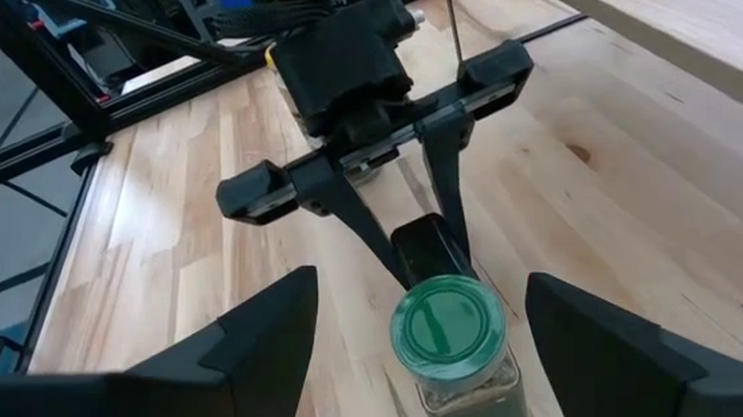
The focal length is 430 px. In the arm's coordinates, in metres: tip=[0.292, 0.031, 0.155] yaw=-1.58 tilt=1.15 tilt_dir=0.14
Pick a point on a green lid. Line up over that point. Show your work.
Green lid: pixel (449, 322)
Going straight down, the gripper lands at: (472, 386)
Offset right in the image ≈ -0.005 m
Offset up in the image ≈ 0.024 m
Image right, in the arm's axes = (cos(yaw), sin(yaw)) = (cos(-1.58), sin(-1.58)) = (-0.009, -1.000)
Image up, in the arm's axes = (-sin(yaw), cos(yaw)) = (1.000, -0.009)
Move = offset right × image right + offset up × image up = -0.005 × (-0.009, -1.000) + 0.024 × (1.000, -0.009) = (0.024, 0.005) m
Target = tip + move = (0.292, 0.031) + (0.024, 0.005) = (0.316, 0.036) m
Length of the move = √(0.024² + 0.005²) = 0.025 m
Lined up before the move (within 0.02 m)? 0.025 ≥ 0.02, so no
